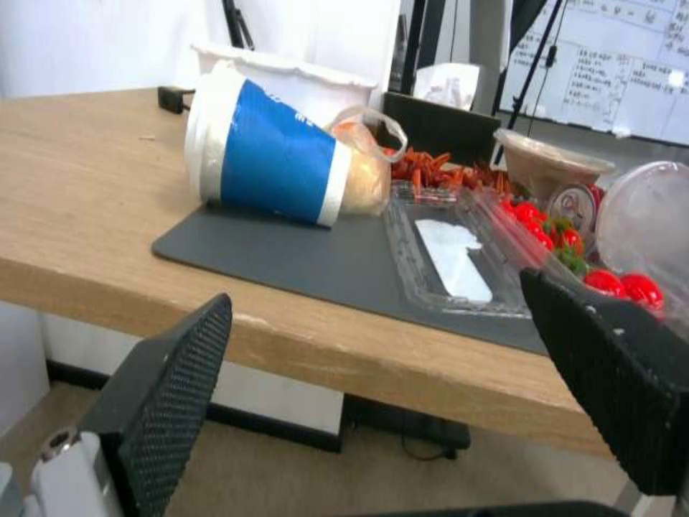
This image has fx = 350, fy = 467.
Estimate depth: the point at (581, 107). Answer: Its depth is about 2333 mm.
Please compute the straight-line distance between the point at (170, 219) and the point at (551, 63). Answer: I get 2603 mm.
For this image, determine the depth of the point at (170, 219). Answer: Roughly 268 mm from the viewpoint.
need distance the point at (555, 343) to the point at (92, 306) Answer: I get 228 mm.
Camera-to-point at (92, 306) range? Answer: Estimated at 200 mm.
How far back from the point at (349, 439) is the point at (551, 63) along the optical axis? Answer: 1098 mm, approximately.
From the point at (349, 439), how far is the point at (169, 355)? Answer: Straight line: 1109 mm.
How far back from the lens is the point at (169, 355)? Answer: The point at (169, 355) sits about 86 mm away.
